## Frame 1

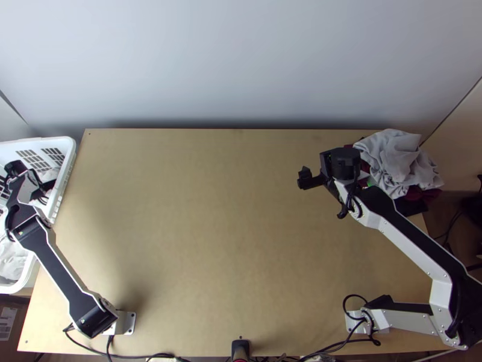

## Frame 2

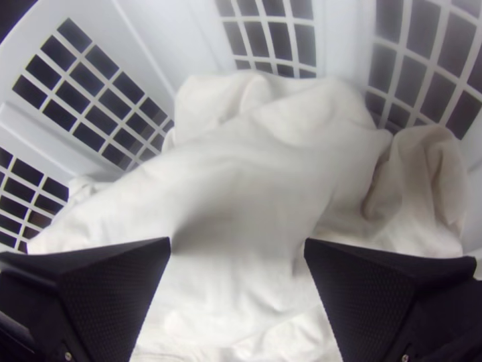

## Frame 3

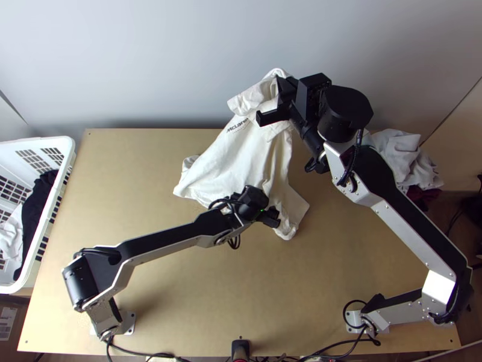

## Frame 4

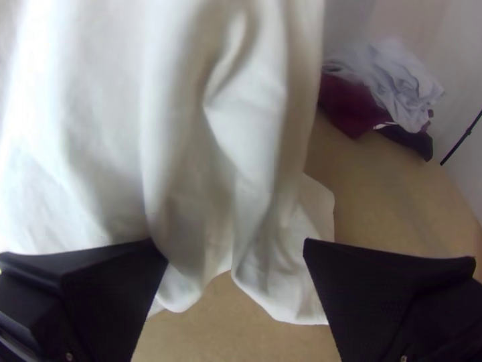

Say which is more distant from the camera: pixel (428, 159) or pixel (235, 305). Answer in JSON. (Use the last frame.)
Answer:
{"result": "pixel (428, 159)"}
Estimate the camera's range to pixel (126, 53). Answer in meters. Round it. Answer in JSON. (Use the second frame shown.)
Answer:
{"result_m": 0.18}
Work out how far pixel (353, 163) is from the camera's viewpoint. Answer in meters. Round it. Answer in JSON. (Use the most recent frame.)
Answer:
{"result_m": 0.32}
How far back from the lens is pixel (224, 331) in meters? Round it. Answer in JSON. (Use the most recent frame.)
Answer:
{"result_m": 0.17}
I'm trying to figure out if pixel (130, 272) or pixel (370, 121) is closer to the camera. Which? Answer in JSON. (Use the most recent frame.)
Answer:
{"result": "pixel (130, 272)"}
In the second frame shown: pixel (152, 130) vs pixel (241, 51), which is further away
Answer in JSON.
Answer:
{"result": "pixel (152, 130)"}
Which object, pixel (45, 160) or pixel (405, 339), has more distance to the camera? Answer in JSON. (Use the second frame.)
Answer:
{"result": "pixel (45, 160)"}
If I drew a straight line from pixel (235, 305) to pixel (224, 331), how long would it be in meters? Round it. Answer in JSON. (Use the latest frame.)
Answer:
{"result_m": 0.03}
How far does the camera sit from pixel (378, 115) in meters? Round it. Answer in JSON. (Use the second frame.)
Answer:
{"result_m": 0.14}
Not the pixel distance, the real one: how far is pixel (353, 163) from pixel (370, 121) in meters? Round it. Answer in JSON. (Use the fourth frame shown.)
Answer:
{"result_m": 0.10}
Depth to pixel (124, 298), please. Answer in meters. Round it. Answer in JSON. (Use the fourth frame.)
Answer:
{"result_m": 0.06}
